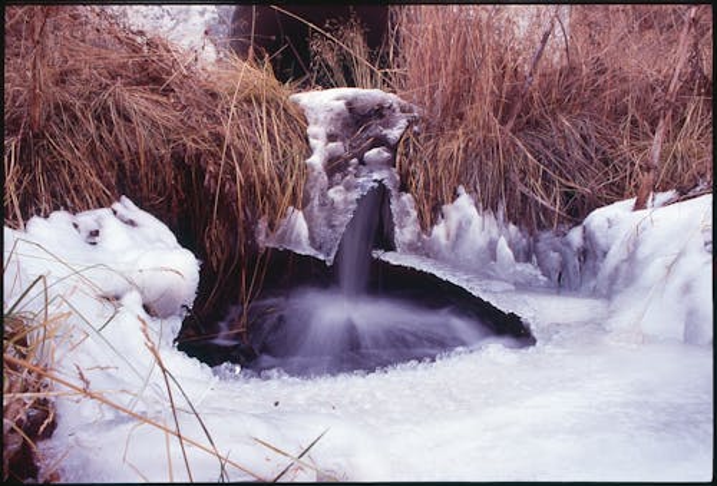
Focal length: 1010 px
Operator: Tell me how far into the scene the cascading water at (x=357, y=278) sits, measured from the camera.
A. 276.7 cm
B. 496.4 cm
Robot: A. 276.7 cm
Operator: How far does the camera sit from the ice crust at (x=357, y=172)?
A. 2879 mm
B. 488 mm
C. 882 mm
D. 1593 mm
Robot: A. 2879 mm
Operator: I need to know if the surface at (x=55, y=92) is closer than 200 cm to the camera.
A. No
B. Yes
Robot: A. No
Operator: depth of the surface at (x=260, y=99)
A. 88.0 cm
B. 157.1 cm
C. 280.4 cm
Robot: C. 280.4 cm
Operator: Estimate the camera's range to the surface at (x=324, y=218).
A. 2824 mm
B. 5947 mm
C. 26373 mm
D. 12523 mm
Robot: A. 2824 mm
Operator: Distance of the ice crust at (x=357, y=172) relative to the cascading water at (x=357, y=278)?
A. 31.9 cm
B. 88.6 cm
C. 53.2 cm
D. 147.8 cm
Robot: A. 31.9 cm
